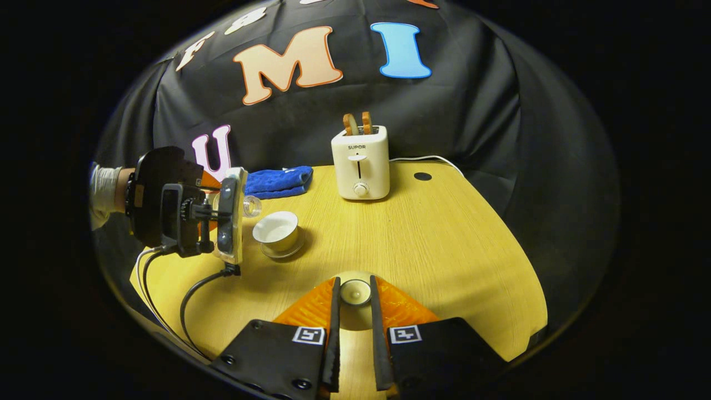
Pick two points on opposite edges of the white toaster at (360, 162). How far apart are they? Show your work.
True size ≈ 12.2 cm
Edge pixels: (333, 165), (388, 161)
Size in the image = √((388 − 333)² + (165 − 161)²) = 55 px
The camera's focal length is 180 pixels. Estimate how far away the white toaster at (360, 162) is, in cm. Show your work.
Distance = focal length × true size / size in the image = 180 × 12.2 / 55 = 39.9 cm
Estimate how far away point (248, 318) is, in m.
0.181
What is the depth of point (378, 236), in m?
0.322
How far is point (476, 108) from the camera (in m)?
0.409
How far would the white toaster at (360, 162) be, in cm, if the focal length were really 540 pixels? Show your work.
Distance = focal length × true size / size in the image = 540 × 12.2 / 55 = 119.8 cm
